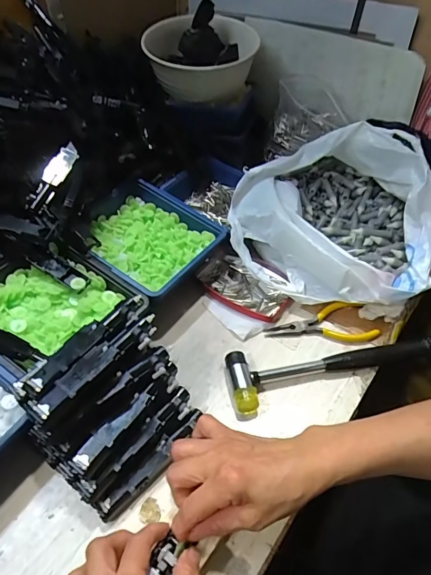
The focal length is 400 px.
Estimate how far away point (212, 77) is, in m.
0.549
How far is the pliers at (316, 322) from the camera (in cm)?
46.5
